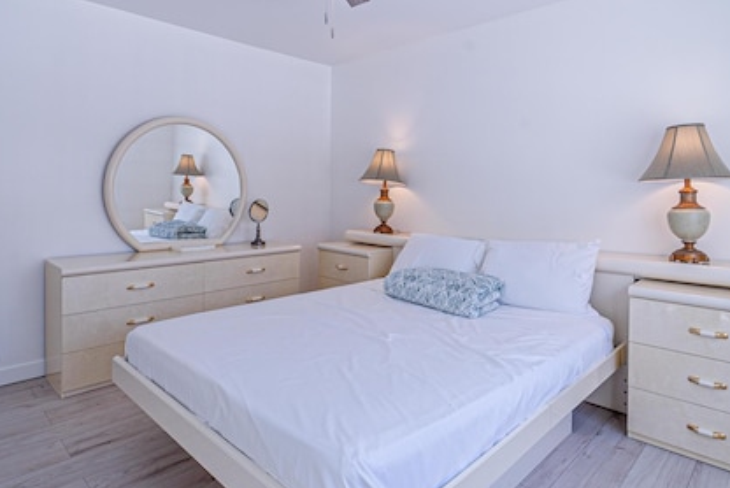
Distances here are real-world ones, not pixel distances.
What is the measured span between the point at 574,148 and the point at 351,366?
2.15m

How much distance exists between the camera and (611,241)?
2.88 metres

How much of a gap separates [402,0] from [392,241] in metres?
1.78

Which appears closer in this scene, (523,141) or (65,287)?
(65,287)

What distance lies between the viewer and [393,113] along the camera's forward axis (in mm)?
3910

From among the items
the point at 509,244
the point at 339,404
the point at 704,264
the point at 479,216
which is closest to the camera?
the point at 339,404

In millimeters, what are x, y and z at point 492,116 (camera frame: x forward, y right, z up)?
(3303, 919, 944)

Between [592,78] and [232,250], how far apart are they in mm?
2758

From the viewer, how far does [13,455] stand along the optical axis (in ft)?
6.75

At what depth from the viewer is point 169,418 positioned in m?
1.72

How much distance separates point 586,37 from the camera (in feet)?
9.29

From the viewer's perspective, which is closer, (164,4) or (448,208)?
(164,4)

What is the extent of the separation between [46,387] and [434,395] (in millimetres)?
2530

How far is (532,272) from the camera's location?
2668 millimetres

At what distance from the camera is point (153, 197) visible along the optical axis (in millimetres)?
3253

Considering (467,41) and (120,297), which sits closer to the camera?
(120,297)

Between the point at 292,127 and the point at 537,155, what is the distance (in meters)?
2.20

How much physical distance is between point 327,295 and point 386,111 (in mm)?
1978

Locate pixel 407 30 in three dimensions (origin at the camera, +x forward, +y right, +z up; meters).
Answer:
(3.36, 0.32, 1.65)

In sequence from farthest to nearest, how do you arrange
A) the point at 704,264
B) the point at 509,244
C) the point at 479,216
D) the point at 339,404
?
the point at 479,216 > the point at 509,244 > the point at 704,264 > the point at 339,404

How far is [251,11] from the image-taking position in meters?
2.94

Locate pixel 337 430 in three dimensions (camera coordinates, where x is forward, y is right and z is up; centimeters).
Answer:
(128, -8, -50)

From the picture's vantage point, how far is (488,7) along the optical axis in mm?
2953
